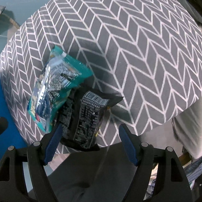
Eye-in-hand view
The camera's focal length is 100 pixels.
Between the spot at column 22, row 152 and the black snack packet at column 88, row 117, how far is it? ~9.4 centimeters.
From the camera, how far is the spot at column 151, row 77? ~13.3 centimeters.
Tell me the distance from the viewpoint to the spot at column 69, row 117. ~13.7 centimeters.
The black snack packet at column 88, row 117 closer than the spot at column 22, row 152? Nope.
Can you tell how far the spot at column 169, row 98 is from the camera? ~13.3 centimeters.
